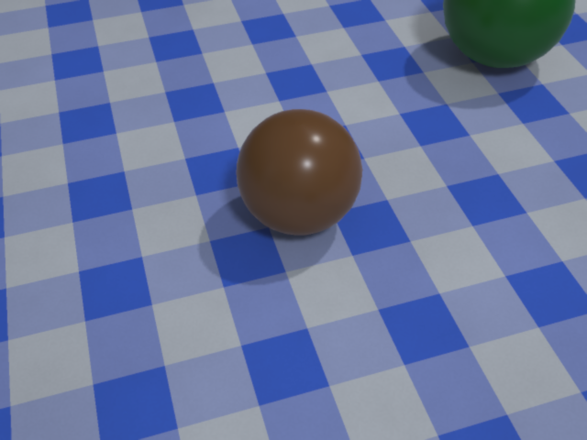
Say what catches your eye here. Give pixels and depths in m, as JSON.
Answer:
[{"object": "ball", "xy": [299, 171], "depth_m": 0.207}]

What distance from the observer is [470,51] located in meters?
0.282

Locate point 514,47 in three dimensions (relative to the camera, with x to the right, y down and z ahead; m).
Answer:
(0.083, -0.065, 0.271)

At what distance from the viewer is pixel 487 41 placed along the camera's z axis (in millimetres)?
272

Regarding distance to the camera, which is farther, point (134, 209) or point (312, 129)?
point (134, 209)

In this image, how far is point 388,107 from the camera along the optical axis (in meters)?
0.281

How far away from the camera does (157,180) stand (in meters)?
0.254

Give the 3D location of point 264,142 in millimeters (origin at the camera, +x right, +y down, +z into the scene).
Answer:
(-9, -23, 212)

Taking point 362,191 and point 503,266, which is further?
point 362,191

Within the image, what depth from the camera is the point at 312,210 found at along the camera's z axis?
21.1 centimetres

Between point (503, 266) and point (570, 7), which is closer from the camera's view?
point (503, 266)

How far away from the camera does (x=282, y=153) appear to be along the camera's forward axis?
20.8 cm

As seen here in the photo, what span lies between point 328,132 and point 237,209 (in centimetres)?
4.9

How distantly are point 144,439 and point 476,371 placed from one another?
0.092m

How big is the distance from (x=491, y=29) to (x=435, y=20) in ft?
0.195

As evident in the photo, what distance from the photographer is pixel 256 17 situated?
32.7 centimetres

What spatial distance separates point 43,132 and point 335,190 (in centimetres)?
12.7

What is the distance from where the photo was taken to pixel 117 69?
30.1cm
